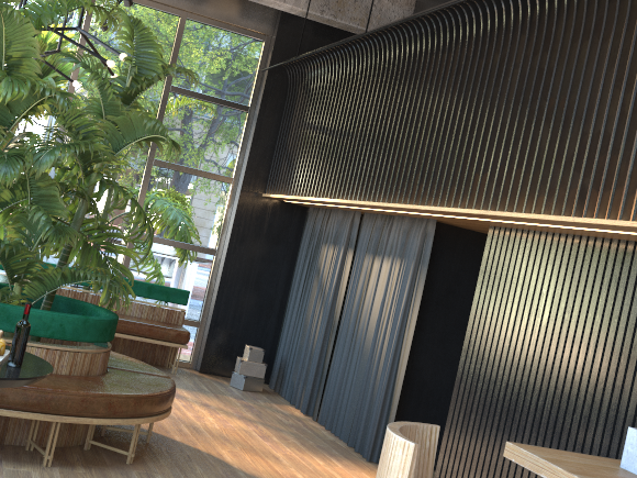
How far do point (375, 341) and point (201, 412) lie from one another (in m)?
1.61

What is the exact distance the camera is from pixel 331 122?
9214 mm

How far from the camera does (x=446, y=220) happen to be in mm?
7563

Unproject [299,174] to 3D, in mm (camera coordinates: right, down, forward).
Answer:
(-195, -651, 9773)

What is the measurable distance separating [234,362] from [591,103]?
6.28 metres

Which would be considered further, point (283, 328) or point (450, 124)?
point (283, 328)

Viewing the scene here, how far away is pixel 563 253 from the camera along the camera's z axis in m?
6.16

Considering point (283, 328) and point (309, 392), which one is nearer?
point (309, 392)

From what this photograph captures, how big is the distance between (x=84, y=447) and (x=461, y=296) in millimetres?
3372

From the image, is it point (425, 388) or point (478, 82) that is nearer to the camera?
point (478, 82)

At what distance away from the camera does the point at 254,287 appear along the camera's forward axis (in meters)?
10.8

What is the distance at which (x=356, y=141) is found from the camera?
8.55m

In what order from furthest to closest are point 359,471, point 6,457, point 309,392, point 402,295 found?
point 309,392, point 402,295, point 359,471, point 6,457

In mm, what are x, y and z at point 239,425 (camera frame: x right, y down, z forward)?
(-658, 1567, 8224)

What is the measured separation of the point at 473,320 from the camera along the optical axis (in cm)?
699

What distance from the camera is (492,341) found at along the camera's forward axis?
6.71 metres

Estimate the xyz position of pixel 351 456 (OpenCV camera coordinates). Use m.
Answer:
(0.28, 1.77, 8.00)

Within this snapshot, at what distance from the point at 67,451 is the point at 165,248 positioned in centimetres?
462

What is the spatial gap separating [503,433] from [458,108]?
2250 millimetres

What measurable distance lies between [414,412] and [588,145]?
3.49 m

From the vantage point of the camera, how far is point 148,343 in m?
10.5

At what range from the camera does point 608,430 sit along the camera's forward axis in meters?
5.38

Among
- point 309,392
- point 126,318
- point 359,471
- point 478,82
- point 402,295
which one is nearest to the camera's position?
point 478,82
